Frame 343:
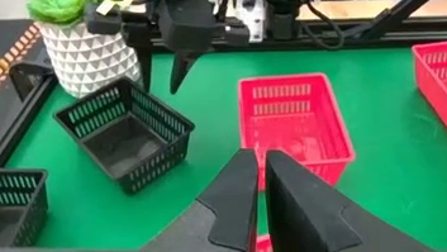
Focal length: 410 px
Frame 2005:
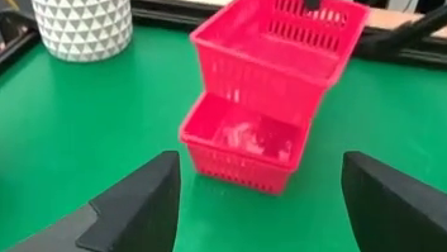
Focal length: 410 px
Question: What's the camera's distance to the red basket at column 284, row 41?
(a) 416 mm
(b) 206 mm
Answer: a

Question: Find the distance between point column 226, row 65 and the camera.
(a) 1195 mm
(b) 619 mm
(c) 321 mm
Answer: c

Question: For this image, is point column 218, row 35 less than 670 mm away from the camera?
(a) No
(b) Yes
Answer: b

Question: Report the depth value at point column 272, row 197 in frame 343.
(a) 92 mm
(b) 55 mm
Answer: a

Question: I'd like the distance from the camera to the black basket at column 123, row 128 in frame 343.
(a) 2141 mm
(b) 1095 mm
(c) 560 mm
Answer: c

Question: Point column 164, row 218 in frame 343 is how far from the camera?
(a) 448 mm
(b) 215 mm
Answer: a

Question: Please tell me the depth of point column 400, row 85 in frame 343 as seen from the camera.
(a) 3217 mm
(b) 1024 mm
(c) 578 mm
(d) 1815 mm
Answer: c

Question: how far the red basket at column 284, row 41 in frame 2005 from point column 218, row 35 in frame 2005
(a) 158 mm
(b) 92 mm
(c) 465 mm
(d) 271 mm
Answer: b

